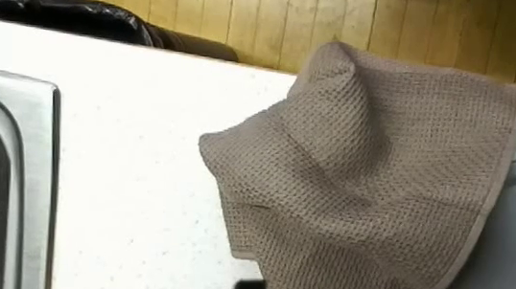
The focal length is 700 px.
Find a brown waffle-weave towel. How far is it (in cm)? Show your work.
Pixel: (360, 172)
Endpoints: (199, 147), (471, 247)
Size in pixels = sqrt((471 - 199)^2 + (247 - 147)^2) = 290 px
Actual size: about 21.6 cm
Depth = focal length * actual size / size in pixels = 700 * 21.6 / 290 = 52.1 cm
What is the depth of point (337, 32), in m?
1.378
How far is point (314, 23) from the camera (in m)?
1.384
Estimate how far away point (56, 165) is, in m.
0.614
